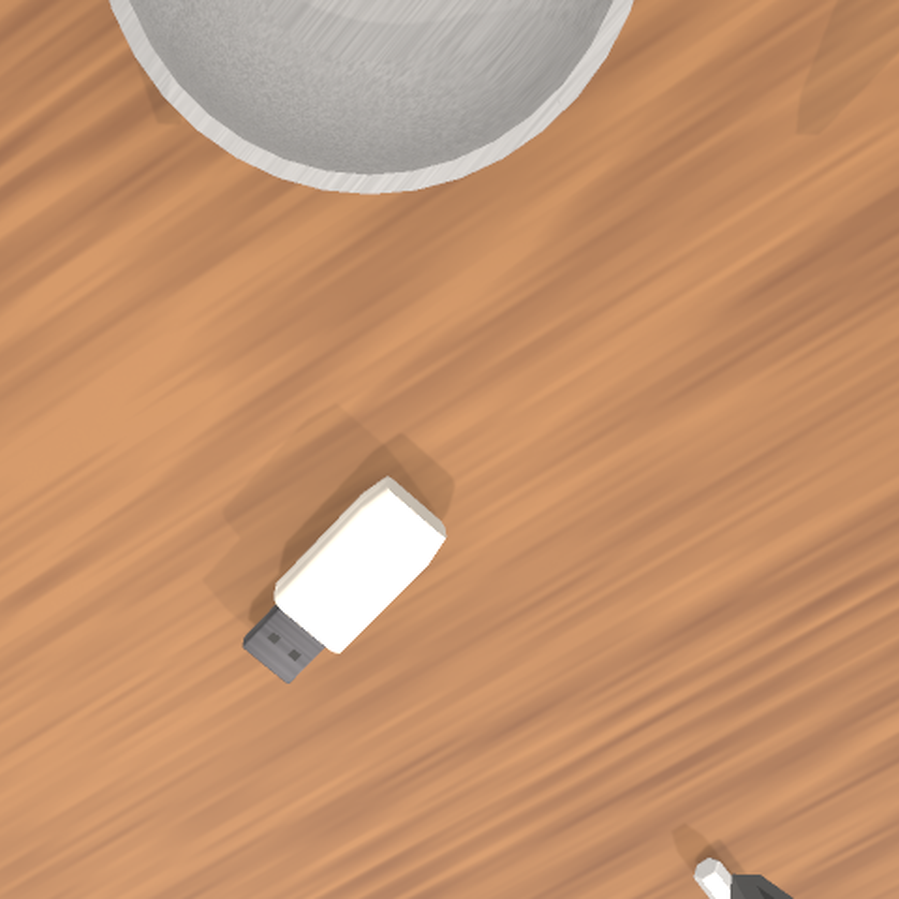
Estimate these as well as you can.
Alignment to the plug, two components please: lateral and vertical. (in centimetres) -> 0.1 cm to the left and 0.7 cm up to line up with the plug.
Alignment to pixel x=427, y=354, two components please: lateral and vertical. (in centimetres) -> 1.4 cm to the right and 4.7 cm up to line up with pixel x=427, y=354.
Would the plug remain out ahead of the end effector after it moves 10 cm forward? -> no
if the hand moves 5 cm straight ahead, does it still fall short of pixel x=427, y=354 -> yes
